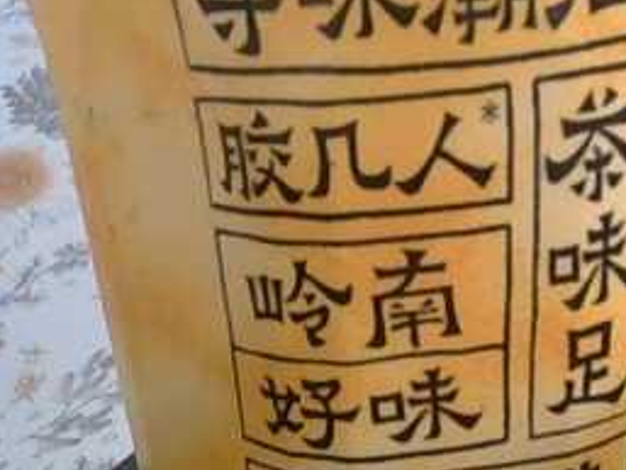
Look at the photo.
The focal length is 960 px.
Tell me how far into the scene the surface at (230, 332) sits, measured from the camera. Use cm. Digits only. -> 7
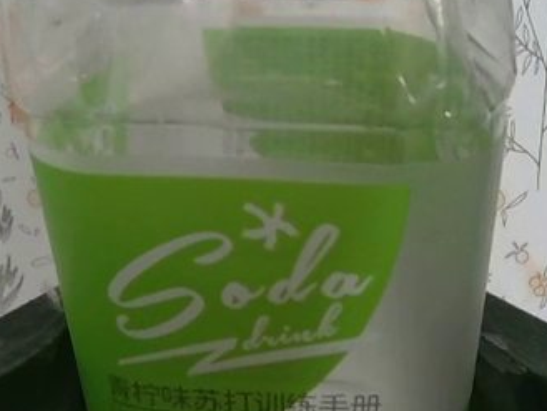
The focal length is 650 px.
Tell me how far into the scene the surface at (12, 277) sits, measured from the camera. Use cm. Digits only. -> 36
